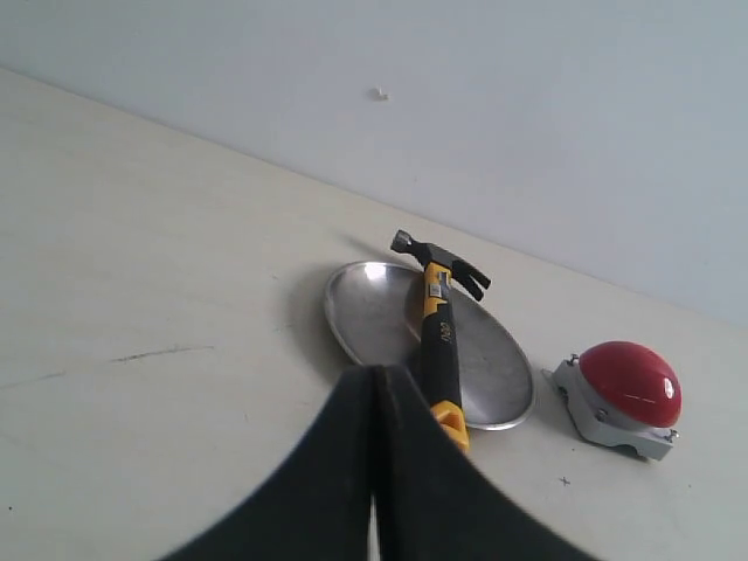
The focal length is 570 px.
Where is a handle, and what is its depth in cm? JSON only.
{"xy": [440, 365], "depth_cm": 40.9}
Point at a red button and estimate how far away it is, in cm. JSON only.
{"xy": [632, 379], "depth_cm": 48.2}
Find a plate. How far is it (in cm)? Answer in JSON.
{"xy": [372, 297], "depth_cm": 51.6}
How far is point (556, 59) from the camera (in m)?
0.640
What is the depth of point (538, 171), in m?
0.721
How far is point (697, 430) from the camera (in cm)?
58.6
